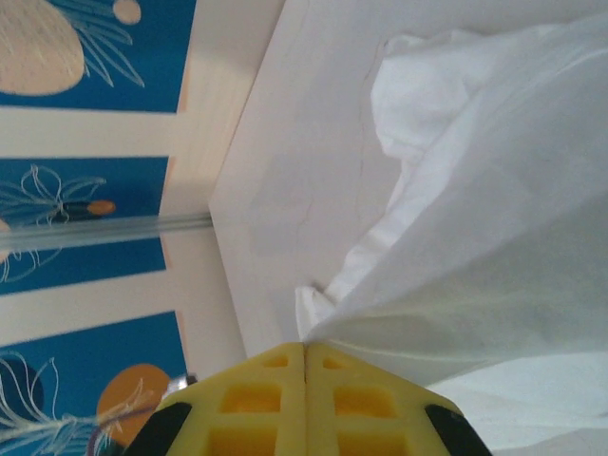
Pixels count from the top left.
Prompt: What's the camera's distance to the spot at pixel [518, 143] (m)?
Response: 0.246 m

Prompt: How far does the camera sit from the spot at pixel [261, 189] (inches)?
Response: 27.4 in

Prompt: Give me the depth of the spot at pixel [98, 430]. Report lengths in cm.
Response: 73.4 cm

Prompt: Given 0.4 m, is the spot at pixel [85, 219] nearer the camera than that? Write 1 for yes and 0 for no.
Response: 0

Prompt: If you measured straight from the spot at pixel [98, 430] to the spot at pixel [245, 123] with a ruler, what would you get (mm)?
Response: 675 mm

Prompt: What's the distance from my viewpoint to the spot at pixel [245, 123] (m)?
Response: 0.728 m

